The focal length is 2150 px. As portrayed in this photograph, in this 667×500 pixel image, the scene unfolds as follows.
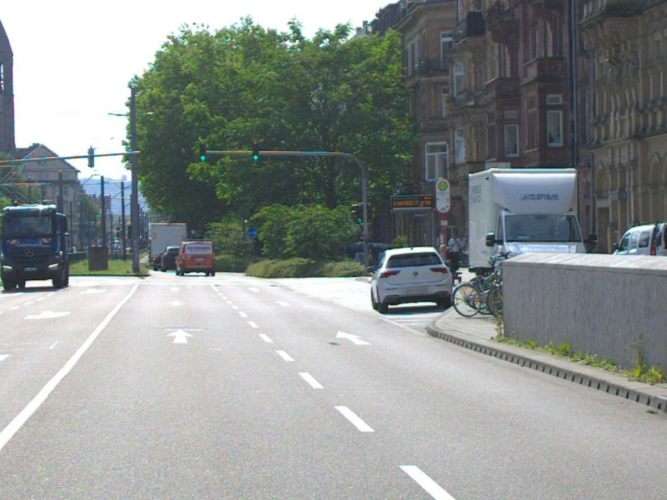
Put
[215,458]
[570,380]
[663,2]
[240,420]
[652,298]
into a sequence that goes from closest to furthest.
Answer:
[215,458], [240,420], [652,298], [570,380], [663,2]

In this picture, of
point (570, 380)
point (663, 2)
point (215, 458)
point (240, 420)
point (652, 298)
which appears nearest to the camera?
point (215, 458)

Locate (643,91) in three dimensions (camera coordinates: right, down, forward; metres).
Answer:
(10.89, -5.54, 75.99)

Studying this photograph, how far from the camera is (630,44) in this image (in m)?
77.5

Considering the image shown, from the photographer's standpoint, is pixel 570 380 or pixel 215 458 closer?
pixel 215 458

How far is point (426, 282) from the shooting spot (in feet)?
164

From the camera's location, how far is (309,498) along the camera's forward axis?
13573mm

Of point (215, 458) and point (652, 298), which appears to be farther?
point (652, 298)

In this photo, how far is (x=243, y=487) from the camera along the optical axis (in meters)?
14.1

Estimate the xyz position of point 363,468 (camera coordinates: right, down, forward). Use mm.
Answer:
(216, 1575, 15559)

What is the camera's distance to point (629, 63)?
77676 millimetres

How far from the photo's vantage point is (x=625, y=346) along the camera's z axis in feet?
85.9

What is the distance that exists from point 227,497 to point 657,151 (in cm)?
6216

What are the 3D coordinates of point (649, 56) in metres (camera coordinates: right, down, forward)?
(10.95, -6.65, 74.95)

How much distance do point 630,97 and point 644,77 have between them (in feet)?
9.74

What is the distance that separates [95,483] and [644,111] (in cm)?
6478

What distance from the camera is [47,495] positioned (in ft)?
44.3

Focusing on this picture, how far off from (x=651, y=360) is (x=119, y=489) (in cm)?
1198

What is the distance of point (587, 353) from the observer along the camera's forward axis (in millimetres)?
28688

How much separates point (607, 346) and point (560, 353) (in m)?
2.85

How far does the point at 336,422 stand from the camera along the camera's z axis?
1994 cm

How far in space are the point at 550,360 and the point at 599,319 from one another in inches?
56.8
